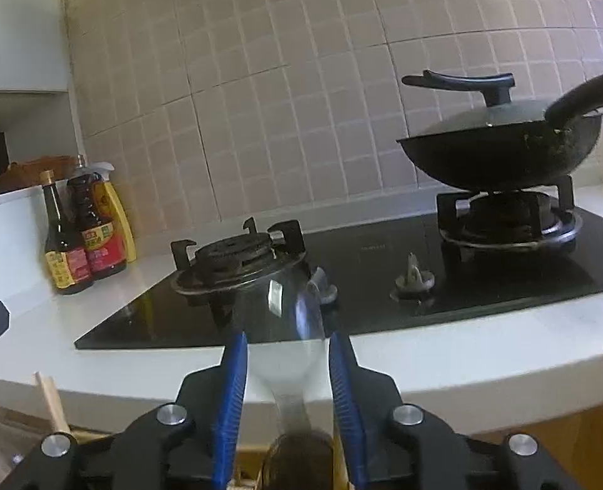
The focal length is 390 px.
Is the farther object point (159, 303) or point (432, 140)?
point (159, 303)

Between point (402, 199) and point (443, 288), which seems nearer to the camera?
point (443, 288)

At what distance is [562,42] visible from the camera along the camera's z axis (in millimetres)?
610

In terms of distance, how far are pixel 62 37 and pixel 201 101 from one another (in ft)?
1.653

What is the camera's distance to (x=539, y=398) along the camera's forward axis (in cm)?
21.7

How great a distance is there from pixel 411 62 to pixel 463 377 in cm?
67.0

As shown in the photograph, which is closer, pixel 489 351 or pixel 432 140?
pixel 489 351

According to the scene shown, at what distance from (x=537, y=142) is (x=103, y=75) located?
3.172ft

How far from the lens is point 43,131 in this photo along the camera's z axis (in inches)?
34.71

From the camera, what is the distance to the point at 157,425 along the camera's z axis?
0.232 ft

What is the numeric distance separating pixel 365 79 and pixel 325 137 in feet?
0.494

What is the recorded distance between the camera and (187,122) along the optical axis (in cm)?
83.0

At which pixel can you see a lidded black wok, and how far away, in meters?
(497, 143), 0.369 meters

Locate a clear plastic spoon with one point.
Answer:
(286, 318)

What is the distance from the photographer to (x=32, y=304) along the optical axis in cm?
67.1

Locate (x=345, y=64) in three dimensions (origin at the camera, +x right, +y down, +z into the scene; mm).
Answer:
(92, -374, 732)

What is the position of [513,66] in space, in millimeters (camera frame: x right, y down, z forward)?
(449, -375, 657)

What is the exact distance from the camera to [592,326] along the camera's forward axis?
23.4 centimetres

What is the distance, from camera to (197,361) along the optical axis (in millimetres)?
338
